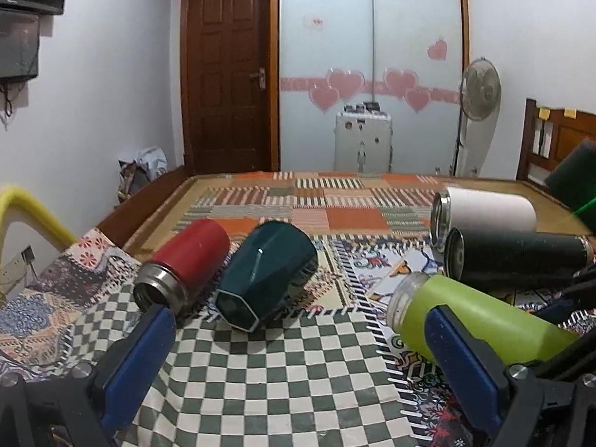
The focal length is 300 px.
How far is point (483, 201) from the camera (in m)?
0.313
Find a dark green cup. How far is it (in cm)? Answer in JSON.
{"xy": [274, 262], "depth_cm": 23.8}
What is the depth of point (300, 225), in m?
0.891
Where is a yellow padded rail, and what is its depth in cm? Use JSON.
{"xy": [60, 232], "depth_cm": 103.3}
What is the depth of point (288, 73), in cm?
198.8
